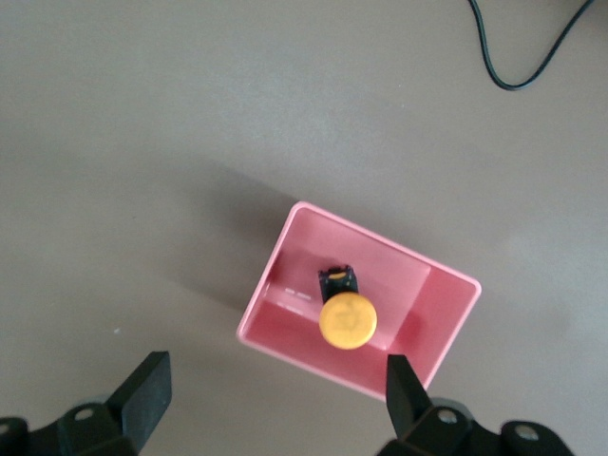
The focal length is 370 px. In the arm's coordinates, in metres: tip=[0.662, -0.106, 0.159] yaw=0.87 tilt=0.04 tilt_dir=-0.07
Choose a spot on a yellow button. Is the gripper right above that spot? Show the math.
Yellow button: at (347, 320)
Going straight down, the gripper lands at: (287, 271)
Gap right in the image: about 0.041 m
Gap up in the image: about -0.014 m
Image right, in the arm's axes = (cos(yaw), sin(yaw)) = (cos(0.87), sin(0.87)) = (0.645, 0.764)
Image up, in the arm's axes = (-sin(yaw), cos(yaw)) = (-0.764, 0.645)
Move = gap right * image right + gap up * image up = 0.041 * (0.645, 0.764) + (-0.014) * (-0.764, 0.645) = (0.037, 0.022) m
New position = tip + move = (0.662, -0.106) + (0.037, 0.022) = (0.699, -0.084) m
Distance to move = sqrt(0.037^2 + 0.022^2) = 0.043 m
Lined up (within 0.02 m)? 0.043 >= 0.02, so no
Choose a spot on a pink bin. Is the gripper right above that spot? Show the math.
Pink bin: at (276, 286)
Going straight down, the gripper lands at: (287, 271)
Gap right in the image: about -0.010 m
Gap up in the image: about -0.013 m
Image right, in the arm's axes = (cos(yaw), sin(yaw)) = (cos(0.87), sin(0.87)) = (0.645, 0.764)
Image up, in the arm's axes = (-sin(yaw), cos(yaw)) = (-0.764, 0.645)
Move = gap right * image right + gap up * image up = -0.010 * (0.645, 0.764) + (-0.013) * (-0.764, 0.645) = (0.003, -0.016) m
New position = tip + move = (0.662, -0.106) + (0.003, -0.016) = (0.665, -0.122) m
Distance to move = sqrt(0.003^2 + (-0.016)^2) = 0.016 m
Lined up (within 0.02 m)? 0.016 < 0.02, so yes
